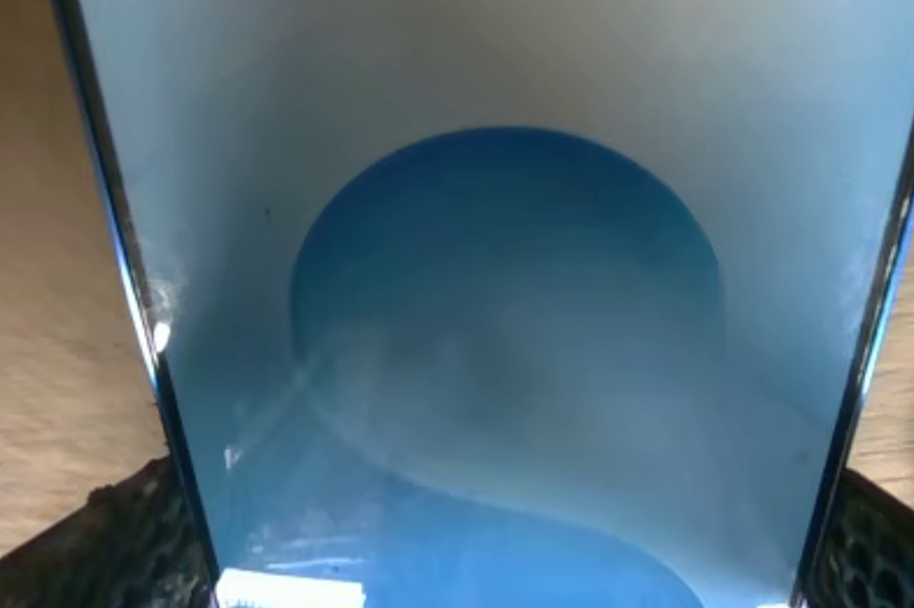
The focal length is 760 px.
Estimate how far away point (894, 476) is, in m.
0.16
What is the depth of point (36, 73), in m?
0.12
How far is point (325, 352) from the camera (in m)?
0.08
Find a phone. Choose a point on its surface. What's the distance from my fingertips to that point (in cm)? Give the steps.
Where the fingertips would meet: at (519, 505), depth ≈ 9.5 cm
Phone: at (511, 64), depth ≈ 6.9 cm
Ahead = object depth − fingertip depth = 6.9 − 9.5 = -2.6 cm
Right of the fingertips ≈ 0.0 cm
Down from the fingertips ≈ -4.9 cm
Distance = √(ahead² + right² + down²) = √((-2.6)² + 0.0² + (-4.9)²) = 5.5 cm
